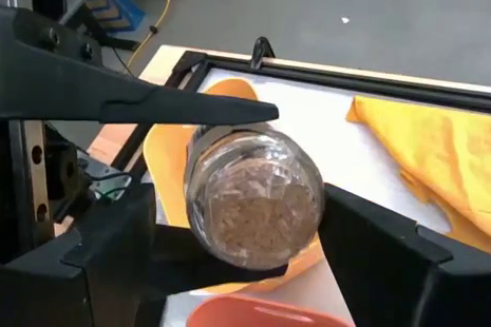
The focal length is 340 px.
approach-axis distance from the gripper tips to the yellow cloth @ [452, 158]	26.8 centimeters
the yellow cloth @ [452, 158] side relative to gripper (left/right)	Right
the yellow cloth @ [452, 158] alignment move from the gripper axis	Right by 27.7 centimeters; down by 10.7 centimeters
